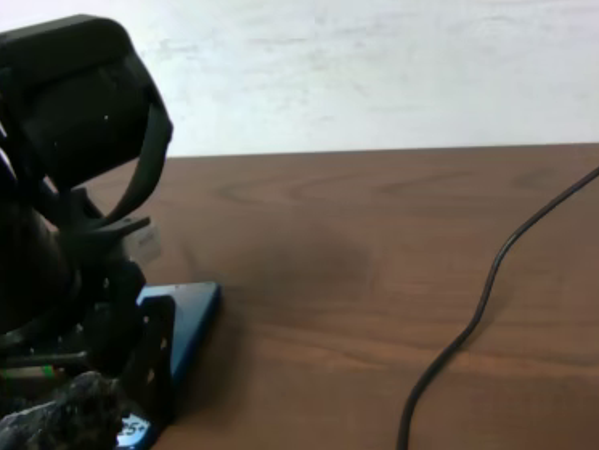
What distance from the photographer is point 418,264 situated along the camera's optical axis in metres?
0.416

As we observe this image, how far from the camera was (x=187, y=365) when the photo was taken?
1.214 feet

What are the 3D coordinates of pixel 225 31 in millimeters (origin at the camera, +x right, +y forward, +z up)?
(-83, 616, 225)

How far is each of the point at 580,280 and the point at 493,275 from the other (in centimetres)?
6.2

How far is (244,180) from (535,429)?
43.8 cm

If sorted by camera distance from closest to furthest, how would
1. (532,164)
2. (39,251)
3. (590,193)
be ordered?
(39,251), (590,193), (532,164)

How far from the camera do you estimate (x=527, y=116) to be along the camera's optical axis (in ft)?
1.782

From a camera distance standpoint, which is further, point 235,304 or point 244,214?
point 244,214

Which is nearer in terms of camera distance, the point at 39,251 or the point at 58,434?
the point at 58,434

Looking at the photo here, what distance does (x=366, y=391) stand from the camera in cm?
31.6

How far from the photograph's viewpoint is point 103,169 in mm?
254

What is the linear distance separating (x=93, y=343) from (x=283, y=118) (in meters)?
0.437

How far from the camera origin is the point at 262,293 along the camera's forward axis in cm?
42.8

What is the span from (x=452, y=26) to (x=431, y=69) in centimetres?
5.0

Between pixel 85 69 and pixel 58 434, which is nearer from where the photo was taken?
pixel 58 434

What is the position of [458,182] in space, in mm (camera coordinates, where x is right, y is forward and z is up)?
(164, 521, 44)

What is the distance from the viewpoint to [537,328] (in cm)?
32.8

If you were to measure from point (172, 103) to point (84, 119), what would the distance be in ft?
1.560

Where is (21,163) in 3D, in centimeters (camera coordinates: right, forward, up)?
(-12.1, 24.5, 2.7)

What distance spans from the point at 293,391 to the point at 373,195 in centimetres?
25.6

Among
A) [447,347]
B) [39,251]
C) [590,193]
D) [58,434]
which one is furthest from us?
[590,193]

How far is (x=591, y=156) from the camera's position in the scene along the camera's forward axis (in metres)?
0.511

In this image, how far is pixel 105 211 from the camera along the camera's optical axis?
0.628m
